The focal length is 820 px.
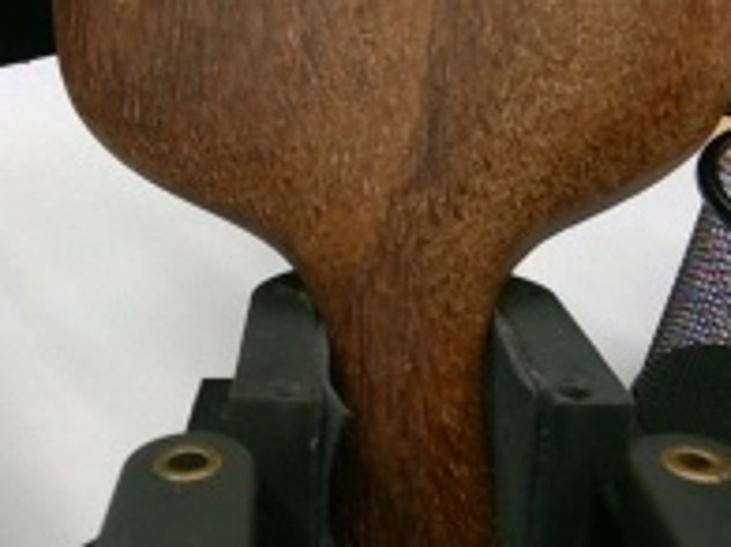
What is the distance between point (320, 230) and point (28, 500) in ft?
0.691

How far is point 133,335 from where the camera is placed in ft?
1.003

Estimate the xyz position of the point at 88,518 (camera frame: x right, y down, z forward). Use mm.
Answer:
(-84, 74, 241)

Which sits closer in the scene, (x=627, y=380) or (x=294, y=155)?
(x=294, y=155)

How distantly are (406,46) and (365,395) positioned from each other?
0.105 feet

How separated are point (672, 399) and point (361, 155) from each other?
214 millimetres

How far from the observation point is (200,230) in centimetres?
36.1

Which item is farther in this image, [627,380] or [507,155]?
[627,380]

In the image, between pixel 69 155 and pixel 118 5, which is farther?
pixel 69 155

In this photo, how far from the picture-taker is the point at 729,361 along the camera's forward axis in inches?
9.12

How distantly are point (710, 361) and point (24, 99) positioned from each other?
38.2 cm

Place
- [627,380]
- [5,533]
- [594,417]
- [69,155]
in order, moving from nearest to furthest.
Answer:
[594,417] < [5,533] < [627,380] < [69,155]

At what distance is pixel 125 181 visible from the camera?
389 millimetres

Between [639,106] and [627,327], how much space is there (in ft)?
0.864

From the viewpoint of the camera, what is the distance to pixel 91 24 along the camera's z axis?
7.6 centimetres

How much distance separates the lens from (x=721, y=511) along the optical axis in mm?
63

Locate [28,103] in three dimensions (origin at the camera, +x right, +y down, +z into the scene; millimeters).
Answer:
(-188, -95, 447)

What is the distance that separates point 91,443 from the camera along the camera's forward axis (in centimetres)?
26.3

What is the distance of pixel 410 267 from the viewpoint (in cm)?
7.3

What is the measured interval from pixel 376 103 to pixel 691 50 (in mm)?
29

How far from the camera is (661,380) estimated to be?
26.4 cm

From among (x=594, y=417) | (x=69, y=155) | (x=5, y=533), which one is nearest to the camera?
(x=594, y=417)

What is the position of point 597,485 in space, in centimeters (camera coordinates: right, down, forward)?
(1.9, 1.8, 6.9)
